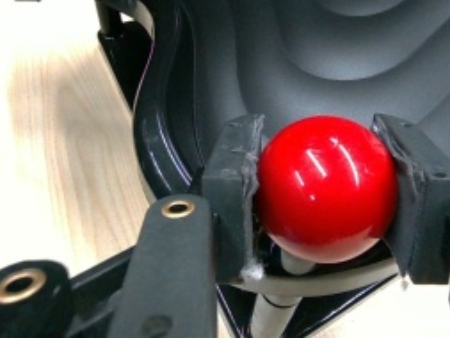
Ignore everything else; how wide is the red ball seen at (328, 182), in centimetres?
2.8 centimetres
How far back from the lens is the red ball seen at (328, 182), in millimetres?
76 millimetres
